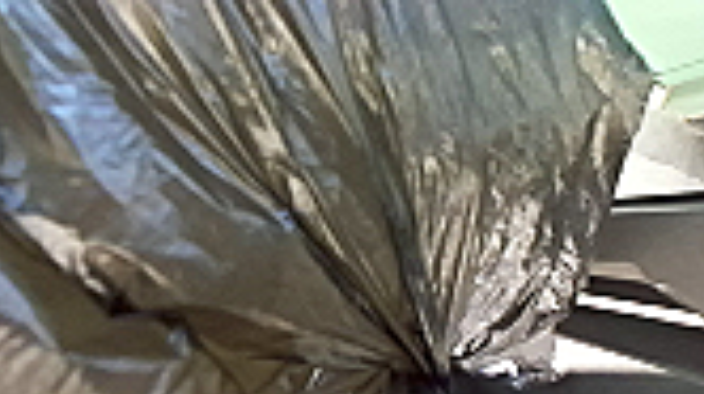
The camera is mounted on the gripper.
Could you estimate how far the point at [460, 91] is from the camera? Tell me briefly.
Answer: Depth: 0.140 metres.
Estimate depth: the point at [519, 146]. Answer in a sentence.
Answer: It's about 0.147 metres away.
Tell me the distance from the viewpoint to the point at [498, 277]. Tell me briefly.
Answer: Around 0.145 metres.
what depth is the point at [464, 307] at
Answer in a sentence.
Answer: It's roughly 0.138 metres from the lens.
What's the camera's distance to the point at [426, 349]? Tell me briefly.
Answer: Estimated at 0.131 metres.
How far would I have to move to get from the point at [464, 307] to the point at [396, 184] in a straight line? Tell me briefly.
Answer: About 0.051 metres.
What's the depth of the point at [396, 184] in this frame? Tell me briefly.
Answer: Maybe 0.133 metres.
